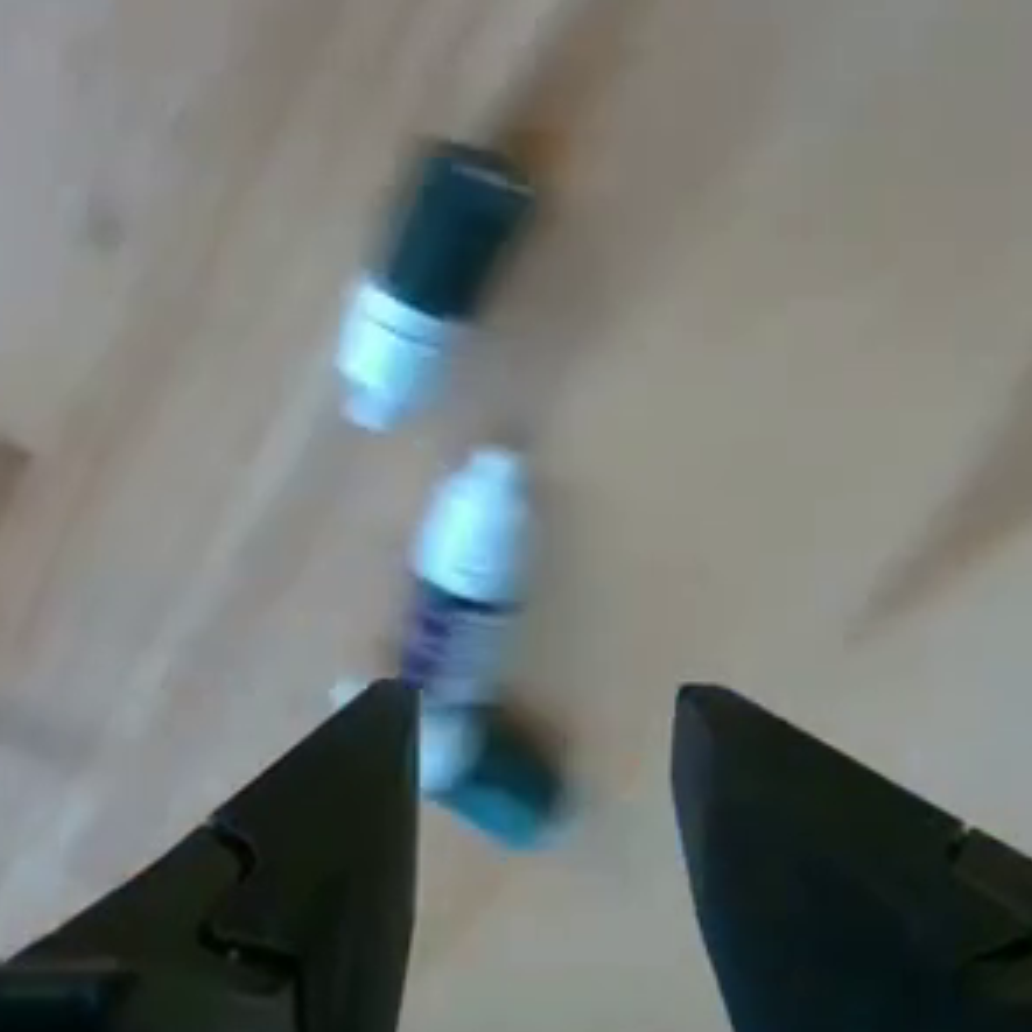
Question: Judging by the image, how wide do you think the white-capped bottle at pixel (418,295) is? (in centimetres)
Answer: 1.7 cm.

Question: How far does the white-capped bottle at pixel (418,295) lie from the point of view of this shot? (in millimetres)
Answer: 178 mm.

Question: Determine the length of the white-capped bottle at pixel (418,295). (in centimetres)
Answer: 5.0 cm.

